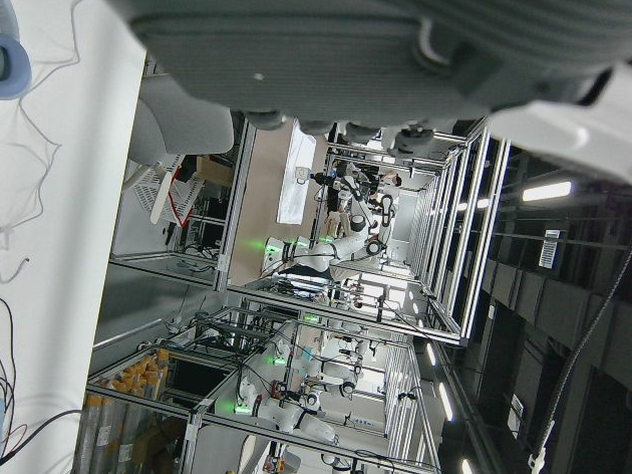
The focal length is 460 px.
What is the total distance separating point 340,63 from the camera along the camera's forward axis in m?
0.104

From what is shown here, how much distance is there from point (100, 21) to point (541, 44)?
42.25 inches

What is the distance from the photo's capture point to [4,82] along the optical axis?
75.1 cm

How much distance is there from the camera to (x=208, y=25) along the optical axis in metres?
0.099

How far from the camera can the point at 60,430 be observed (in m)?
1.024

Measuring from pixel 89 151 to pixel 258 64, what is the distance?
0.998m

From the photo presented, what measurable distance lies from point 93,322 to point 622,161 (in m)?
1.118

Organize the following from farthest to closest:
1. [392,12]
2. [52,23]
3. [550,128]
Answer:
[52,23] > [550,128] > [392,12]

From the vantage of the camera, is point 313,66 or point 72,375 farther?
point 72,375

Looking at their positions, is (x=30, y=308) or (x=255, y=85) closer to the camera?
(x=255, y=85)

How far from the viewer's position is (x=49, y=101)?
0.909m

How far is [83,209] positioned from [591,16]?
3.485ft

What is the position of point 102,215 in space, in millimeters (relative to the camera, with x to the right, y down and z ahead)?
(-469, -48, 1022)

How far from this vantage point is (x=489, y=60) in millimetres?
90

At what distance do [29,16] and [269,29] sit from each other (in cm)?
98.3

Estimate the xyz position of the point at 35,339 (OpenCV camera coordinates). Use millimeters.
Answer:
(-583, 214, 966)

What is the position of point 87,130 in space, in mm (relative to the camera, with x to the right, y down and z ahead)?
(-476, -223, 969)

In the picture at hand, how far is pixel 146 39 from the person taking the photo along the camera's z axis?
0.106 meters

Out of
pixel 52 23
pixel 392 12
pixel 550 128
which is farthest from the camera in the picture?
pixel 52 23

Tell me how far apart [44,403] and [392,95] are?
1.133 meters

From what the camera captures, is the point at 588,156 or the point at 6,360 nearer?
the point at 588,156

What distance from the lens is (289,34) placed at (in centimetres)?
9.7

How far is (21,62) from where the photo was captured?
76.0 cm
